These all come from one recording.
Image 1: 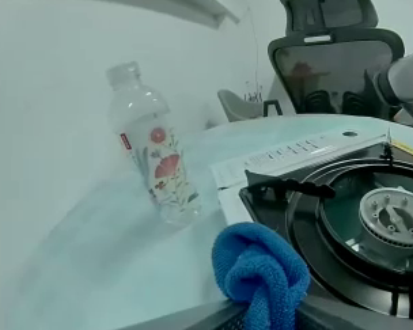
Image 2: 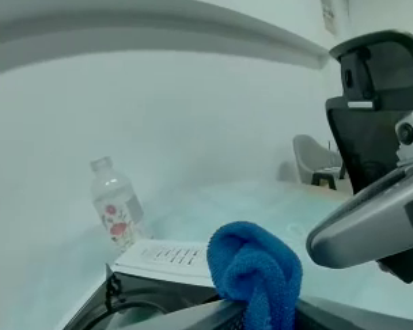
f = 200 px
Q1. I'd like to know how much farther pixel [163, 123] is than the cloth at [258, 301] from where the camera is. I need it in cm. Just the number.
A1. 79.6

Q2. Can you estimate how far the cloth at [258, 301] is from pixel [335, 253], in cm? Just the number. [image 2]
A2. 5.1

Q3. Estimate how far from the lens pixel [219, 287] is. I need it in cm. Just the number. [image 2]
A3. 9.5

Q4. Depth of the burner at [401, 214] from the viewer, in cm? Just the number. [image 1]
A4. 11.8

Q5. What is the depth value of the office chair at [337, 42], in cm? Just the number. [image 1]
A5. 54.0

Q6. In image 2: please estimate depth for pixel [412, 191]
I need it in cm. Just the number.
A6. 6.9

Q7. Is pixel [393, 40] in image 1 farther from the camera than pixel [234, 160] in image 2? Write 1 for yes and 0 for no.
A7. 0

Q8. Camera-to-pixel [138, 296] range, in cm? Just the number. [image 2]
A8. 22.2

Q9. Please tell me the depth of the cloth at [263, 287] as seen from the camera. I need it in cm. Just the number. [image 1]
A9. 8.2

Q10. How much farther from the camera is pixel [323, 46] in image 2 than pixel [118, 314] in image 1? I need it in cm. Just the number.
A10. 128.3

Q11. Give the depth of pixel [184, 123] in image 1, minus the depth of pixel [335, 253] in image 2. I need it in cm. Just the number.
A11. 108.7

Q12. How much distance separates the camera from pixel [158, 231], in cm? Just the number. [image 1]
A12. 33.2

